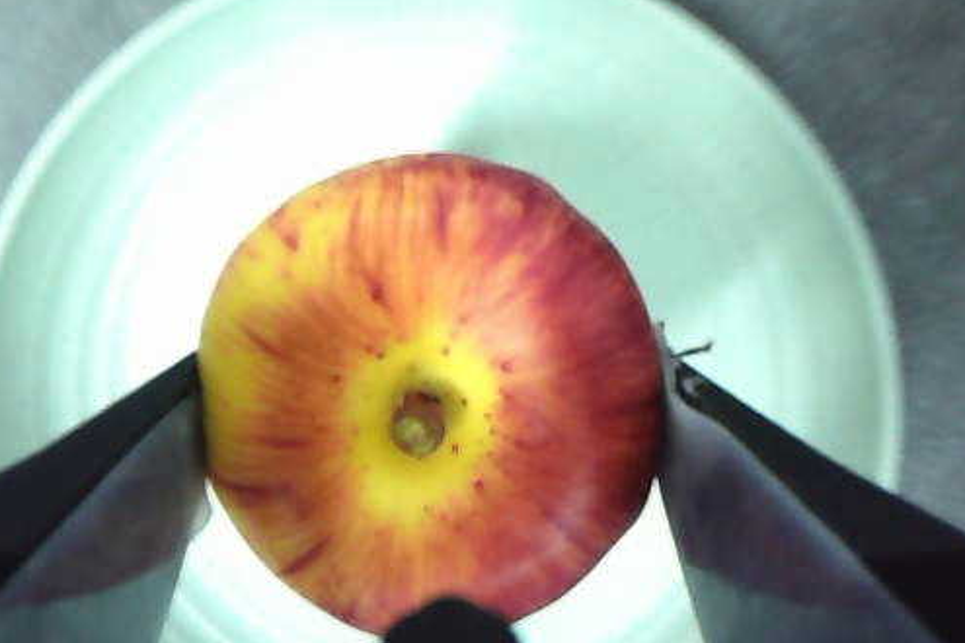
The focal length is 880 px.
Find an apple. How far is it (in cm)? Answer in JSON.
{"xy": [431, 378], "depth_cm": 11.0}
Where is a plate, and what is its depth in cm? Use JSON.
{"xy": [336, 57], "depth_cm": 20.7}
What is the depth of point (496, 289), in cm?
11.0
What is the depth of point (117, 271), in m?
0.204
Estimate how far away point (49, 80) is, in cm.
22.0
